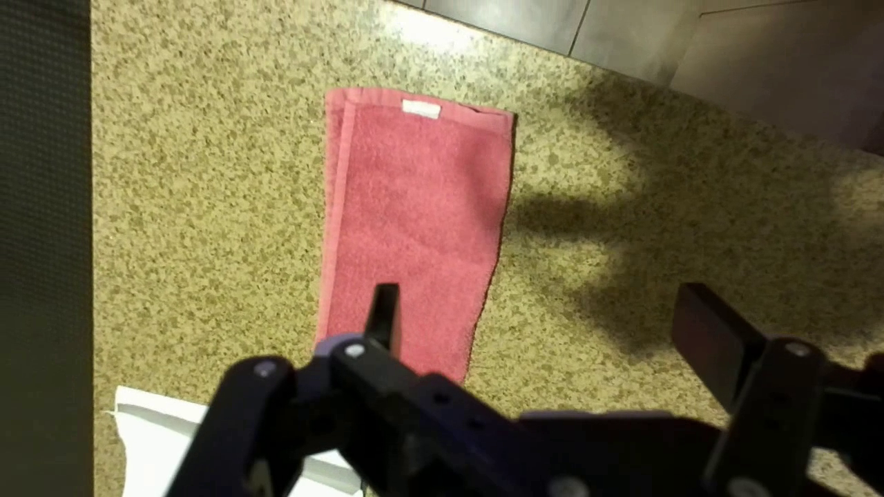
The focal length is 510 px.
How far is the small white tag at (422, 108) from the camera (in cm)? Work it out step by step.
Real size ≈ 3.0 cm
Endpoints: (402, 104), (439, 112)
Size in pixels = √((439 - 402)² + (112 - 104)²) = 38 px
Depth = focal length × real size / size in pixels = 510 × 3.0 / 38 = 40.3 cm
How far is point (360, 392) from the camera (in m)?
0.104
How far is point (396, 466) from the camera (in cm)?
9.8
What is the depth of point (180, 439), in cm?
52.9
